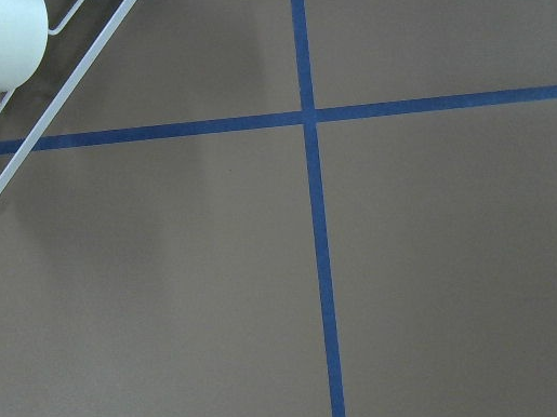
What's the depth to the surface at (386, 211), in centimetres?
Around 37.9 cm.
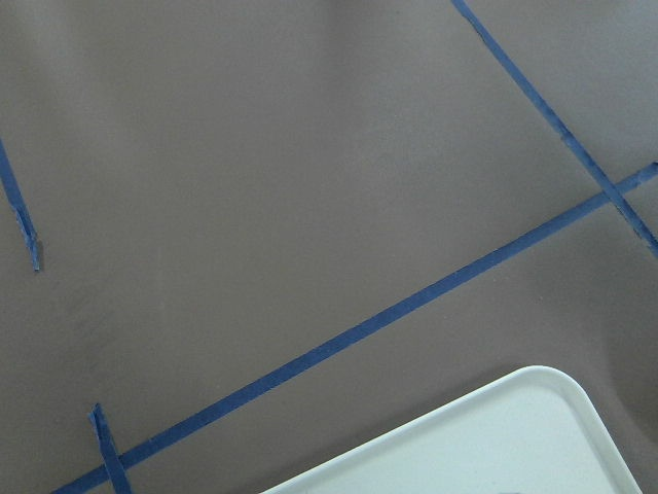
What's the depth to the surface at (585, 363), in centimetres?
Around 32.6 cm.
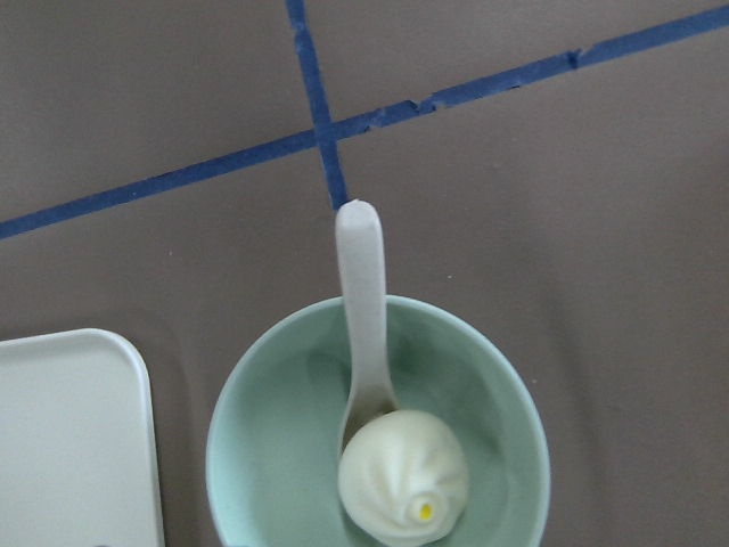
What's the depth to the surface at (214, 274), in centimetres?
Around 28.6 cm.
